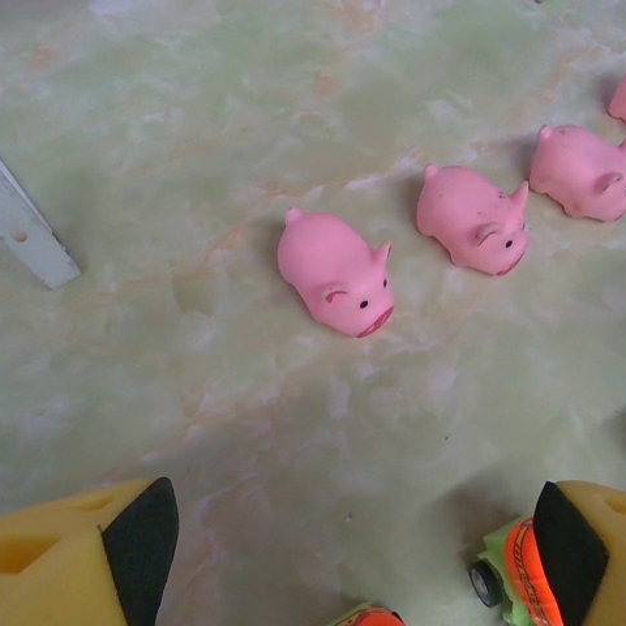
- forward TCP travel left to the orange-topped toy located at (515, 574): 19 millimetres.
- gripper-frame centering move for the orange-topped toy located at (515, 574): 44 millimetres right / 59 millimetres down.
